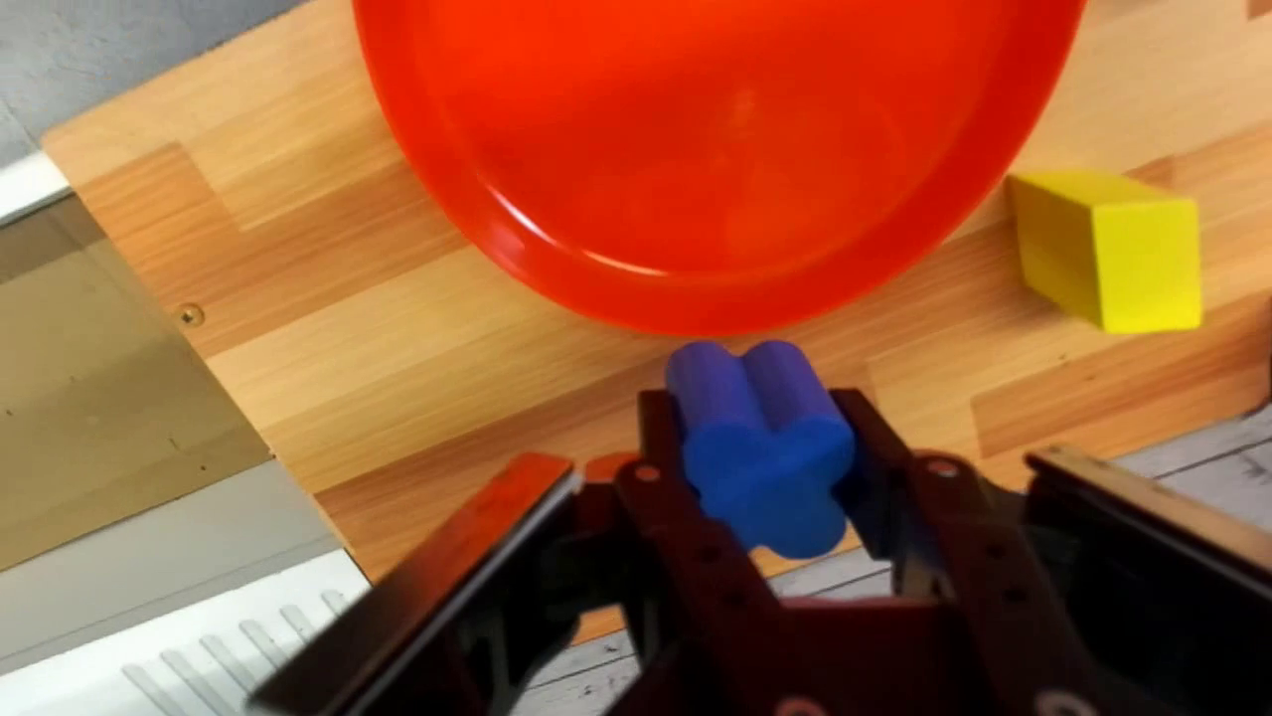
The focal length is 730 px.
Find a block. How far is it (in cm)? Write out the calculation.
Location: (1106, 230)
Edges: (1020, 252), (1198, 252)
Apparent size = 1198 − 1020 = 178 px
Real size ≈ 4.4 cm
Distance = focal length × real size ÷ apparent size = 730 × 4.4 ÷ 178 = 18.0 cm
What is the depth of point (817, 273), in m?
0.21
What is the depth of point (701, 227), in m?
0.21
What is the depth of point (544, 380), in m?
0.24
